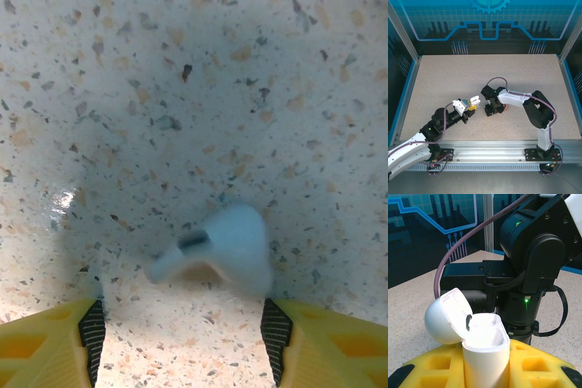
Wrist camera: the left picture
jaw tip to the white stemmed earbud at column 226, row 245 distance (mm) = 29
